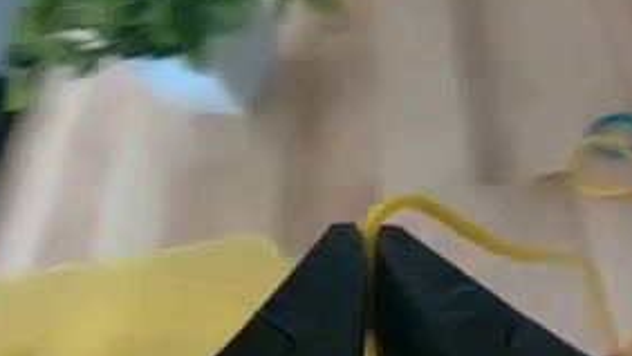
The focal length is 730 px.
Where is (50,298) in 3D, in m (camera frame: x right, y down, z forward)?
(-0.124, 0.056, 0.339)

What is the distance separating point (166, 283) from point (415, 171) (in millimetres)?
130

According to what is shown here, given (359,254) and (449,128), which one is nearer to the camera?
(359,254)

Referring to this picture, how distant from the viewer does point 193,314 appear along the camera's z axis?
13.76 inches

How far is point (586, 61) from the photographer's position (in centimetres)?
35.5

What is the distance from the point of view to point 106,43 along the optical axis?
0.343 metres

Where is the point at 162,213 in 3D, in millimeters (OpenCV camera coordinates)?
(-87, 20, 409)

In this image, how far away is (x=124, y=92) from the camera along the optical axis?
1.580 ft

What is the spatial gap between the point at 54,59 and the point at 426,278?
12.39 inches

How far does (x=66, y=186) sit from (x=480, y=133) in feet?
0.846

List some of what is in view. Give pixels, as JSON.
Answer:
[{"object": "bend", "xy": [382, 213]}, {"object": "yellow band", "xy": [476, 240]}]

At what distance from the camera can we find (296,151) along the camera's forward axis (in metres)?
0.396

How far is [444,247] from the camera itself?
1.086 feet

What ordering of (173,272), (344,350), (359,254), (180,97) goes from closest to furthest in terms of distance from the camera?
(344,350)
(359,254)
(173,272)
(180,97)

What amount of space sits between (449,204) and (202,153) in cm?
15.3

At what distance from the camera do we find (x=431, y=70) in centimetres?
38.9

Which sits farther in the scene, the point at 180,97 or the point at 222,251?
the point at 180,97

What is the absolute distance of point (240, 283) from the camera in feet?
1.038
